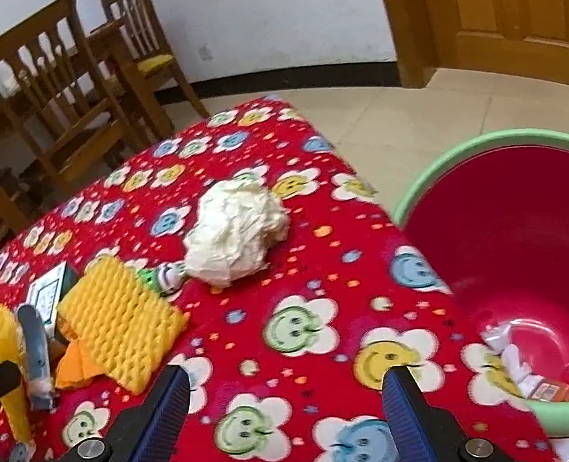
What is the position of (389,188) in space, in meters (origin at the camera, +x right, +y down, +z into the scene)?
(0.314, -0.131, 1.125)

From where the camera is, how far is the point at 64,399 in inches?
8.21

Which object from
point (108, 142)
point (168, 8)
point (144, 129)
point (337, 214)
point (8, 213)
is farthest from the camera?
point (168, 8)

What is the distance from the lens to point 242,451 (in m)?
0.152

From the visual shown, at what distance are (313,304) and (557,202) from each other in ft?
0.856

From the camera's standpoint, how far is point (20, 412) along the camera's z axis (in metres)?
0.189

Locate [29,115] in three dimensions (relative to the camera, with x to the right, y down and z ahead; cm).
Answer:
(-81.8, -39.7, 100.5)

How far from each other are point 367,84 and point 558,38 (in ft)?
3.006

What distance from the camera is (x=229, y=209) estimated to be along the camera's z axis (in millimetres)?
213

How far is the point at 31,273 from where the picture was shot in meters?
0.359

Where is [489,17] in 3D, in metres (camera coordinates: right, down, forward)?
(0.856, -0.940, 1.286)

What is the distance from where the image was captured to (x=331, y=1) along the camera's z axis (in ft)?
4.762

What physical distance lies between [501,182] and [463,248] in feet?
0.264

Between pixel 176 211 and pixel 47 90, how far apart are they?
3.470 feet

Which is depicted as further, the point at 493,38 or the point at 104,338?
the point at 493,38

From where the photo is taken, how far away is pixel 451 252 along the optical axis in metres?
0.350

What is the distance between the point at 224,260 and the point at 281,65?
1868 mm

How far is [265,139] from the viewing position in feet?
1.187

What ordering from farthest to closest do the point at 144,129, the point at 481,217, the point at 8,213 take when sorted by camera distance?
the point at 144,129, the point at 8,213, the point at 481,217

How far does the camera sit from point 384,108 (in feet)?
4.886

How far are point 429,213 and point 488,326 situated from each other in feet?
0.674

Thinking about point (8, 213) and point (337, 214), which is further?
point (8, 213)

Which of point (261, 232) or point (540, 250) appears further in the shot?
point (540, 250)
